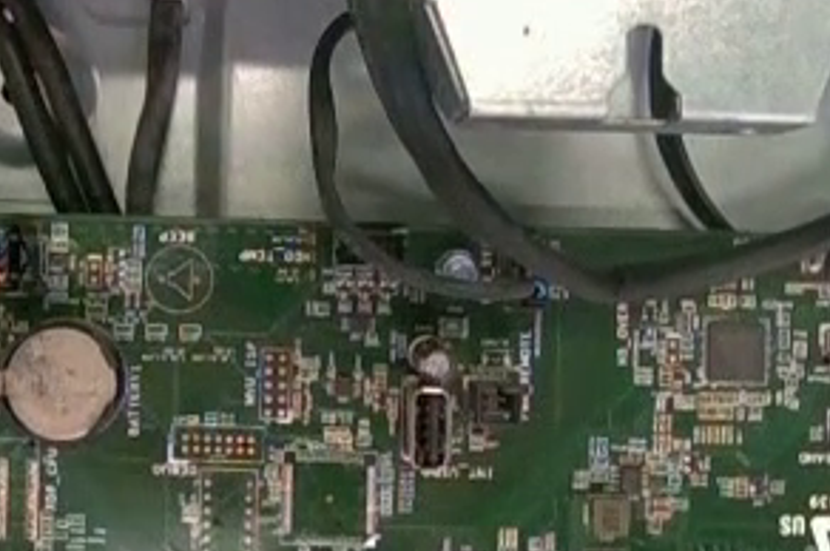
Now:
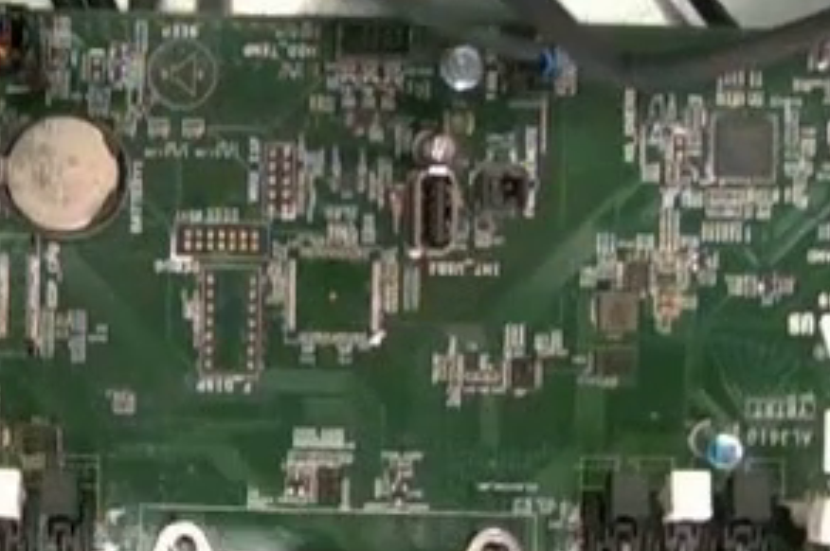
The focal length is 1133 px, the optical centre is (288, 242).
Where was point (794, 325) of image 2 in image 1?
[785, 526]
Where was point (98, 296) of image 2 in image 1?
[96, 499]
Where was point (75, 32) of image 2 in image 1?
[72, 238]
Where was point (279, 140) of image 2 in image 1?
[276, 345]
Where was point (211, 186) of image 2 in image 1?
[208, 390]
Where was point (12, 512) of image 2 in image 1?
out of view
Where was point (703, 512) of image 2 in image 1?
out of view
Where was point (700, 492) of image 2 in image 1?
out of view
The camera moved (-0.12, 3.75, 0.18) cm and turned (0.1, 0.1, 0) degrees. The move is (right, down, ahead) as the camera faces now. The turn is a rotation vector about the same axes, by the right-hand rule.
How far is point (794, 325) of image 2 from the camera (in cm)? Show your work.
Same point in image 1: (785, 526)
Lens distortion: small
With the camera's turn undone = (785, 526) rotated by (-0.1, -0.1, 0) degrees = (783, 528)
Disparity in y = 528 - 325 = 203 px
Pixels from centre = 528 - 242 = 286 px
Depth = (focal length * move down - pixels from centre * move ahead) / disparity = (1133 * 3.75 - 286 * 0.18) / 203 = (4248.75 - 51.48) / 203 = 4197.27 / 203 = 20.7 cm
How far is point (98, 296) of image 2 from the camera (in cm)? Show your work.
Same point in image 1: (96, 499)
Lens distortion: small
With the camera's turn undone = (96, 499) rotated by (-0.1, -0.1, 0) degrees = (94, 501)
Disparity in y = 501 - 296 = 205 px
Pixels from centre = 501 - 242 = 259 px
Depth = (focal length * move down - pixels from centre * move ahead) / disparity = (1133 * 3.75 - 259 * 0.18) / 205 = (4248.75 - 46.62) / 205 = 4202.13 / 205 = 20.5 cm
